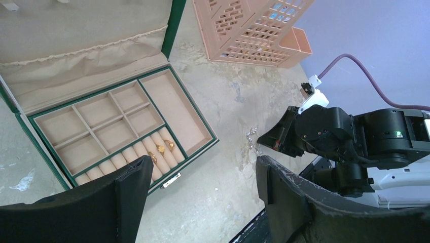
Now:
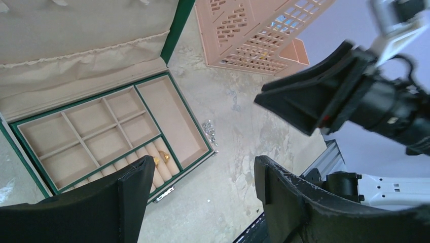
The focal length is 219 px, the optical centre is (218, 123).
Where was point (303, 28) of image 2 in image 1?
[299, 14]
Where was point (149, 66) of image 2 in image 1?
[151, 61]
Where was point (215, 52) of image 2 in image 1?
[215, 46]
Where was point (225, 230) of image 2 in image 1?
[234, 217]
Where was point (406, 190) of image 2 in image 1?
[416, 169]
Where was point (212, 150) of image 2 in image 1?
[216, 138]
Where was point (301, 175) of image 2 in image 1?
[310, 165]
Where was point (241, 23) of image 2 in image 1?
[238, 15]
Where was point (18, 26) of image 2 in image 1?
[28, 25]
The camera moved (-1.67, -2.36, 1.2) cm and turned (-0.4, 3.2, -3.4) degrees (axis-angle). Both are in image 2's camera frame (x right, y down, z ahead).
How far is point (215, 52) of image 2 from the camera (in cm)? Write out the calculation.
Same point in image 1: (215, 46)
Lens distortion: small
Corrected for the turn = (215, 46) rotated by (0.4, -3.2, 3.4) degrees = (207, 44)
Shift in x = 207 - 215 = -8 px, too small to triangulate
Estimated depth ≈ 48.9 cm
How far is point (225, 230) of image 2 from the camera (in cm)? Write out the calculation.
Same point in image 1: (234, 217)
Lens distortion: small
Corrected for the turn = (234, 217) rotated by (0.4, -3.2, 3.4) degrees = (216, 215)
Shift in y = 215 - 230 = -15 px
Pixels from centre = 215 - 123 = 92 px
Depth = (focal length × move down - pixels from centre × move ahead) / shift = (219 × (-2.36) - 92 × 1.2) / (-15) = (-516.84 - 110.4) / (-15) = -627.24 / (-15) = 41.8 cm
